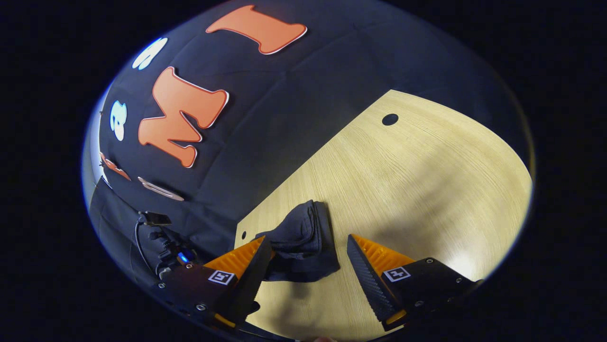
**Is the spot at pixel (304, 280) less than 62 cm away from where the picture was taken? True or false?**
True

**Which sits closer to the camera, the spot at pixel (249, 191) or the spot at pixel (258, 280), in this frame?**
The spot at pixel (258, 280)

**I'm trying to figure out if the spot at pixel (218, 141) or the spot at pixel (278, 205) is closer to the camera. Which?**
The spot at pixel (218, 141)

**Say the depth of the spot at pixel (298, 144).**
51.1 cm

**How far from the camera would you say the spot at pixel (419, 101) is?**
29.8 cm

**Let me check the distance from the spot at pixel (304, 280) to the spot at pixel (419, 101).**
62.3 cm

